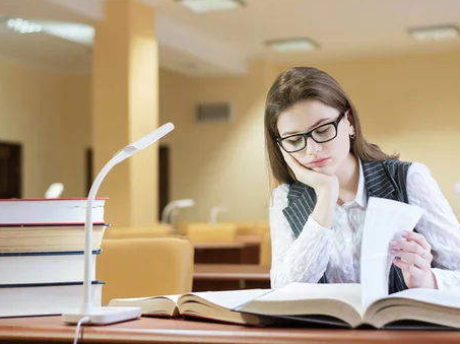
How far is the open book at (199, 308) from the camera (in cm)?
151.8
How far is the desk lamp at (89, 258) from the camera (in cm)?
153.7
